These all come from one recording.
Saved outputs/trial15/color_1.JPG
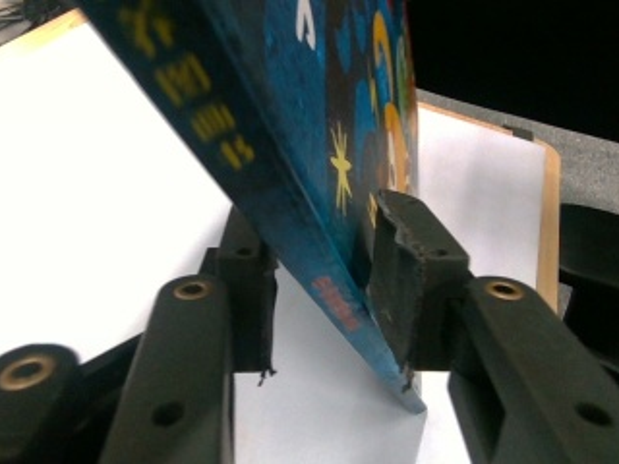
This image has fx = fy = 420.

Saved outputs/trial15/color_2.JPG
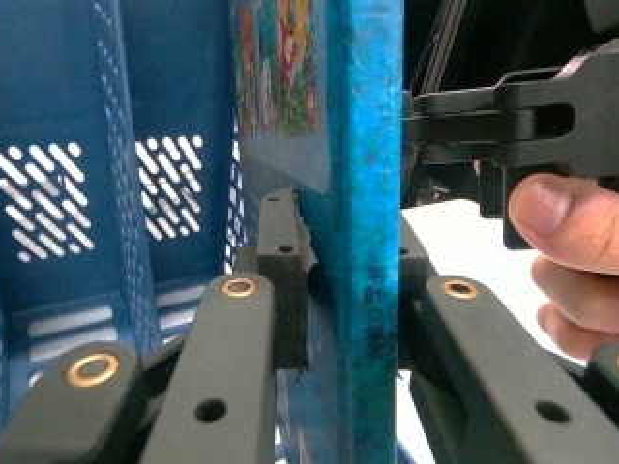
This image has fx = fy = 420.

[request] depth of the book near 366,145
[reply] The depth of the book near 366,145 is 7.0 cm.
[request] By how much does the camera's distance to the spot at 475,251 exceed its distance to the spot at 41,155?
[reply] Behind the spot at 41,155, at a greater camera distance, sits the spot at 475,251, by 25.4 cm.
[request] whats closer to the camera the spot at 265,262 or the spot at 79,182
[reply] Between the spot at 265,262 and the spot at 79,182, the one that comes first in depth is the spot at 265,262.
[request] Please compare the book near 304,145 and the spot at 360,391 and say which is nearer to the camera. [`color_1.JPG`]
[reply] Comparing the book near 304,145 with the spot at 360,391, the nearer to the camera is the book near 304,145.
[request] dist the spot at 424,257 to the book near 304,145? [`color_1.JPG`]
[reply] The distance separating the spot at 424,257 and the book near 304,145 is roughly 3.2 cm.
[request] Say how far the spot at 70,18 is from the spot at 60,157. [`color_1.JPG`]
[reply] The 3D distance between the spot at 70,18 and the spot at 60,157 comes to 25.6 cm.
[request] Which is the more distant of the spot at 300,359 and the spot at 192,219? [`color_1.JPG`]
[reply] Of the pair the spot at 300,359 and the spot at 192,219, the one farther out is the spot at 192,219.
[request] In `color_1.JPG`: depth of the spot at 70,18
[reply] Seen from the camera, the spot at 70,18 lies at a depth of 48.7 cm.
